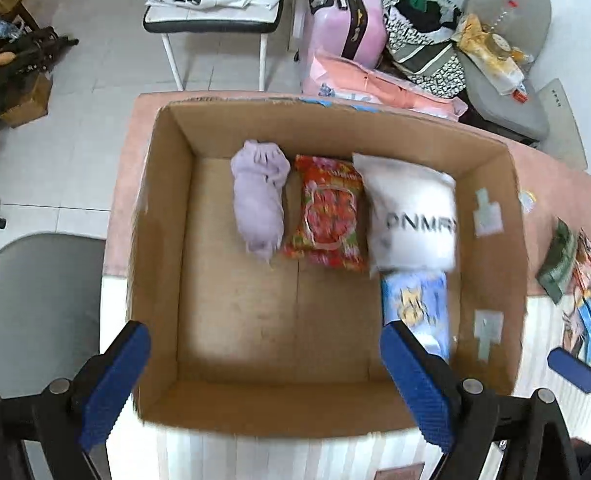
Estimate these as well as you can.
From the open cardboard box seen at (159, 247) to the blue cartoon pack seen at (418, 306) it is 25 cm.
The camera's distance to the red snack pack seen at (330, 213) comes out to 29 cm.
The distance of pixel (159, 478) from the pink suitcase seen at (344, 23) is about 106 cm.
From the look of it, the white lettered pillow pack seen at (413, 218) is 26 cm from the camera.
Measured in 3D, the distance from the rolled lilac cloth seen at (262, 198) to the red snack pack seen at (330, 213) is 7 cm.
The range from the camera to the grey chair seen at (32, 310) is 22 cm.
